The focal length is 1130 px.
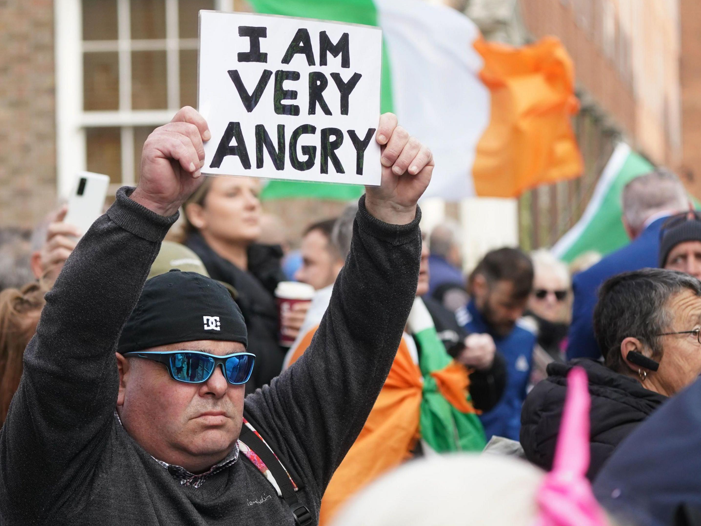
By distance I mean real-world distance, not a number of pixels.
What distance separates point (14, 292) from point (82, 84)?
21.6ft

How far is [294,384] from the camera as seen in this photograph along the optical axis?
293cm

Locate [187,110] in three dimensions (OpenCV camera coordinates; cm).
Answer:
(-37, -35, 255)

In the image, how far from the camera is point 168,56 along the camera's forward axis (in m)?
10.1

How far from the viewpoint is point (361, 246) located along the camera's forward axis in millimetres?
2826

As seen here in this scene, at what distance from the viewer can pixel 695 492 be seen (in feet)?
5.07

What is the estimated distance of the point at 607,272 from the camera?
5.18 meters

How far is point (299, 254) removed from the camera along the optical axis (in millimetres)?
8298

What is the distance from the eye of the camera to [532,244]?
64.3ft

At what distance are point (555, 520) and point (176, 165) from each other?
1.41 metres

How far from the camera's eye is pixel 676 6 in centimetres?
4415

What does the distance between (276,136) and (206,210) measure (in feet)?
8.20

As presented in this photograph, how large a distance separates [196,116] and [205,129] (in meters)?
0.05

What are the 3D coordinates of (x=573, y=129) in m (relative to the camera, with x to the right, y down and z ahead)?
(4.51, -2.70, 22.99)

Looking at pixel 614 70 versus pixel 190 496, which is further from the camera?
pixel 614 70

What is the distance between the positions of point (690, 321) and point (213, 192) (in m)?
2.47

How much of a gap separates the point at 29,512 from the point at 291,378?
0.79 m

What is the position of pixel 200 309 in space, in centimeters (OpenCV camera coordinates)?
(-36, 11, 271)

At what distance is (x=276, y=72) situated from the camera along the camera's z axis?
9.18ft

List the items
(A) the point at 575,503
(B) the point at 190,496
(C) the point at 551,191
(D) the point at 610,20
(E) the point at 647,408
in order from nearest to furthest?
(A) the point at 575,503 → (B) the point at 190,496 → (E) the point at 647,408 → (C) the point at 551,191 → (D) the point at 610,20

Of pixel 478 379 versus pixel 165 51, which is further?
pixel 165 51

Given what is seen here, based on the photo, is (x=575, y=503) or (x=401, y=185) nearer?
(x=575, y=503)

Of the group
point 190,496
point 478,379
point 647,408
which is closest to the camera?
point 190,496
